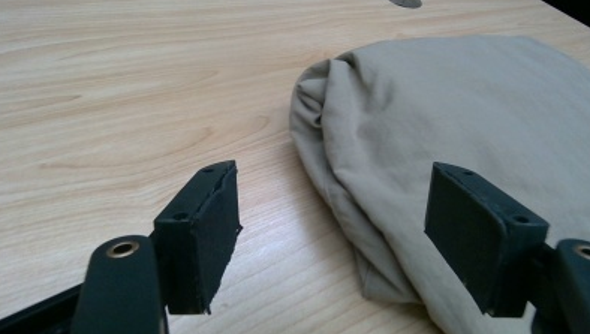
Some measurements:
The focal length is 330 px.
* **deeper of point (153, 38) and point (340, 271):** point (153, 38)
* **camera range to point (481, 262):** 2.8 in
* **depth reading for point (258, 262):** 6.7 in
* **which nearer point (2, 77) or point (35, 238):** point (35, 238)
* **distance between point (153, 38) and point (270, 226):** 8.1 in
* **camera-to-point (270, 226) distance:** 7.3 in
